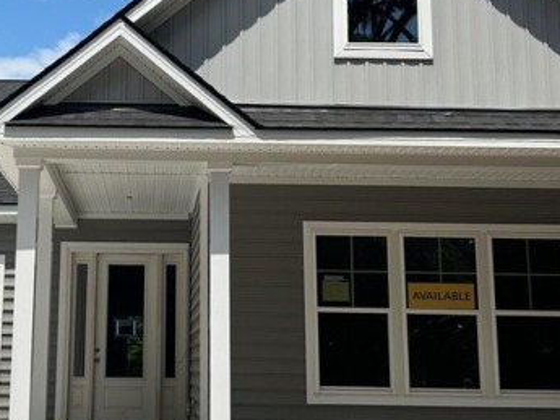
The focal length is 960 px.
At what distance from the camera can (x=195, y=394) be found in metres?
10.6

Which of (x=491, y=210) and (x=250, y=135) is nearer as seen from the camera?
(x=250, y=135)

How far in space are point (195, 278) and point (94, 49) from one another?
3.51 metres

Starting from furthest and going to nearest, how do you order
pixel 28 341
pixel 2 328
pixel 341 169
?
pixel 2 328 → pixel 341 169 → pixel 28 341

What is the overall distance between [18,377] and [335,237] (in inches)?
145

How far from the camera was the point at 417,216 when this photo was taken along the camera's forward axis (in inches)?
399

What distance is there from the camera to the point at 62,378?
1209cm

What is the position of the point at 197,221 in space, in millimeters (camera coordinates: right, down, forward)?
(-955, 129, 10981)

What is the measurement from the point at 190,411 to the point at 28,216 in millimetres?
4045

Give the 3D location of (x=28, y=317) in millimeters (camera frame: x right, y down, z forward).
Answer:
(-2109, 903, 7899)

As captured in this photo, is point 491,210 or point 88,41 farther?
point 491,210

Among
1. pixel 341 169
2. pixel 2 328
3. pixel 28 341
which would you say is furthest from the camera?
pixel 2 328

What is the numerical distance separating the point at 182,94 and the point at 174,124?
1.33ft

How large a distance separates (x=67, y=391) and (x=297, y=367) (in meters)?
3.81

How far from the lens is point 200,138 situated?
26.9ft

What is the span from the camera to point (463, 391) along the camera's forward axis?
9.98 m

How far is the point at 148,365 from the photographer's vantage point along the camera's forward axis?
40.5ft

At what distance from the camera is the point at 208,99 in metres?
8.25

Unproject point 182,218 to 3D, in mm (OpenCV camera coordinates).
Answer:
(-1280, 105, 12507)

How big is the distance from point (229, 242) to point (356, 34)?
2.48m

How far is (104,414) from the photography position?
12.2 metres

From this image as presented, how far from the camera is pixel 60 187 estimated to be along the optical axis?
990 cm
